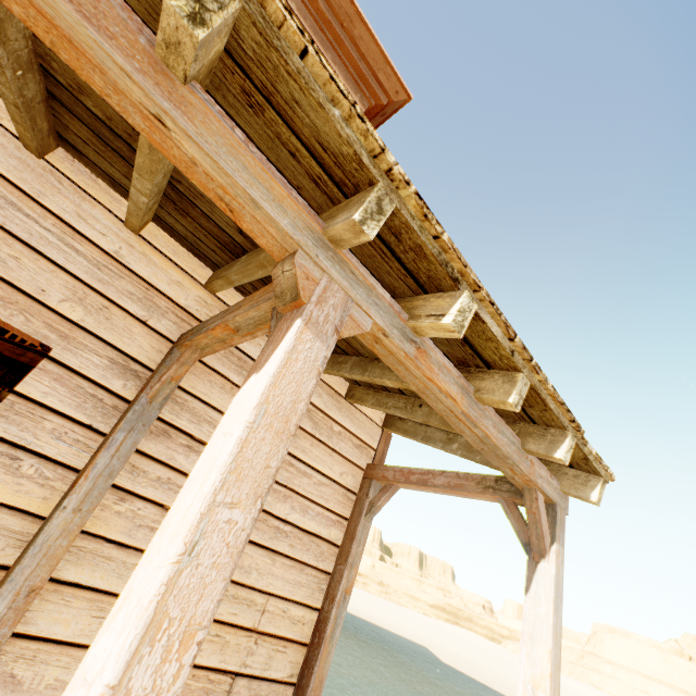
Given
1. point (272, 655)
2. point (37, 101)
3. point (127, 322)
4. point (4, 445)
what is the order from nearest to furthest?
point (37, 101) → point (4, 445) → point (127, 322) → point (272, 655)

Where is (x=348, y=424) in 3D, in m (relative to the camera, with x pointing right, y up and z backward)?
(0.01, -0.86, -3.90)

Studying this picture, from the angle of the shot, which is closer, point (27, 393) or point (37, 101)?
point (37, 101)

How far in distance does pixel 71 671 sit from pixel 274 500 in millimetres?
1552

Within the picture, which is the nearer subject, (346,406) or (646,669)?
(346,406)

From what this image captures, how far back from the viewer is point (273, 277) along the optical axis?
4.45 ft

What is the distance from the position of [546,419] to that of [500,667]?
4596 cm

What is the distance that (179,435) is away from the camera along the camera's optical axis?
2.70 m

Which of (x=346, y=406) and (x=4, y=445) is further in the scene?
(x=346, y=406)

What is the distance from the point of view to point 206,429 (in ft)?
9.31

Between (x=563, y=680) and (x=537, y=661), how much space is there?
72901 millimetres

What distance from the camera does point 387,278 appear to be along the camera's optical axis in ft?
5.65

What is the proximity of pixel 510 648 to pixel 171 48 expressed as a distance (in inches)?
4008

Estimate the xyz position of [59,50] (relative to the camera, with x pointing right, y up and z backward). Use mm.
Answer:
(-805, 829, -970)

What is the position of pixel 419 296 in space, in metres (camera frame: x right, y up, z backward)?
(0.35, 0.25, -1.69)

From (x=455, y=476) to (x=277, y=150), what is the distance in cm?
293

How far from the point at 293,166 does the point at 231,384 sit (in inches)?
83.3

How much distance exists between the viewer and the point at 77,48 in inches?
37.3

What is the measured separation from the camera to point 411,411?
3088mm

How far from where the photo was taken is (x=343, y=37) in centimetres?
446

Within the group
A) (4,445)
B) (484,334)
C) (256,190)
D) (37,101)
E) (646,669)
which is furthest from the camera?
(646,669)

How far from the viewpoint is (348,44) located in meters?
4.53

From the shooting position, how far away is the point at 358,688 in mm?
8570
